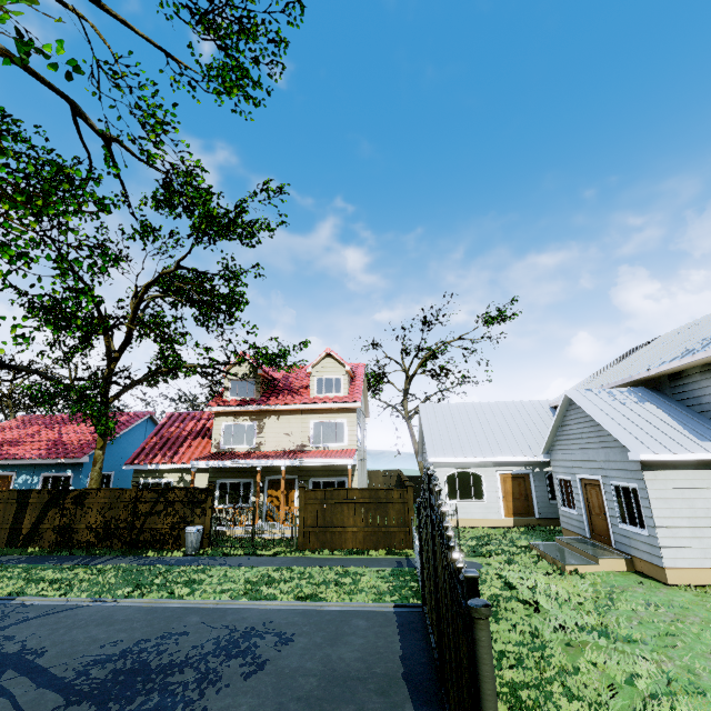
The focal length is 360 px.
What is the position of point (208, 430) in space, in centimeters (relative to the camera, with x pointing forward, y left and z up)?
(2228, 923, -470)

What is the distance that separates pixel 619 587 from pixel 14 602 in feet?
54.4

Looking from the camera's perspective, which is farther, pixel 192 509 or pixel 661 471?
pixel 192 509

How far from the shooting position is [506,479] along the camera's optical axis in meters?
18.1

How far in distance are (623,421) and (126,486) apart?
27.9 meters

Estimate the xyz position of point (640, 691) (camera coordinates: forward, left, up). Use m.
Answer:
(5.48, -4.39, -5.18)

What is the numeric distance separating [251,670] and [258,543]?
897cm

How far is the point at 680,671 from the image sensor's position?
5828 millimetres

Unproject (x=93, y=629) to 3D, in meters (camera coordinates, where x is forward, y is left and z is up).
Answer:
(8.16, 6.00, -6.28)

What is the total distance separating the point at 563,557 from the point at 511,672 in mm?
7266

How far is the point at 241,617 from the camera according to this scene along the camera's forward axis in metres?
8.67

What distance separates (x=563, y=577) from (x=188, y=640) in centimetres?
1039

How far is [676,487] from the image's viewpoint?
396 inches

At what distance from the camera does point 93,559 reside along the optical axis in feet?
44.6

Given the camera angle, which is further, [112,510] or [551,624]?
[112,510]

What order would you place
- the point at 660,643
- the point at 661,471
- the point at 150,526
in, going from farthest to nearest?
the point at 150,526
the point at 661,471
the point at 660,643

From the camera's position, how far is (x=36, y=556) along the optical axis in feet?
46.7

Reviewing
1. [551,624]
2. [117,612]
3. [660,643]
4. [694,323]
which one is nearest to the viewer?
[660,643]

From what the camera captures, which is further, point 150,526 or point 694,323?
point 694,323

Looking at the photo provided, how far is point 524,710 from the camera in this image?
5.09 m

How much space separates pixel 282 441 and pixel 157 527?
6668 mm

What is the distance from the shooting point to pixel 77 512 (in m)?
15.3

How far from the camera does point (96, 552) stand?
47.4 feet
